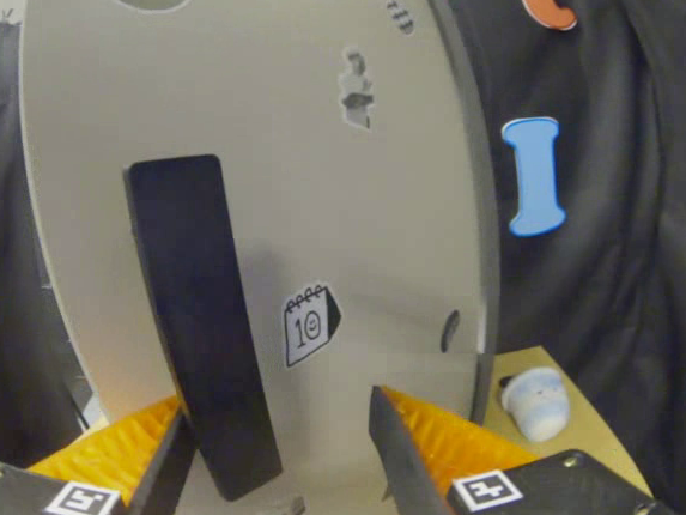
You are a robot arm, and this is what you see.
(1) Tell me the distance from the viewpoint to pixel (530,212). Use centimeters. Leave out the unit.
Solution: 107.1
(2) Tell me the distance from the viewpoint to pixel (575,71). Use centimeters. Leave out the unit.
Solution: 93.8
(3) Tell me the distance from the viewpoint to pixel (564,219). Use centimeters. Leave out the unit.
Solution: 105.3
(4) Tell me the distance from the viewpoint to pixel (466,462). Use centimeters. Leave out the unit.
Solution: 9.0
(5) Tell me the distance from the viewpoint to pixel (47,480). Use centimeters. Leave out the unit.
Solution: 5.7
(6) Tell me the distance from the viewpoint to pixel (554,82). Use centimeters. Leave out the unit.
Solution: 95.5
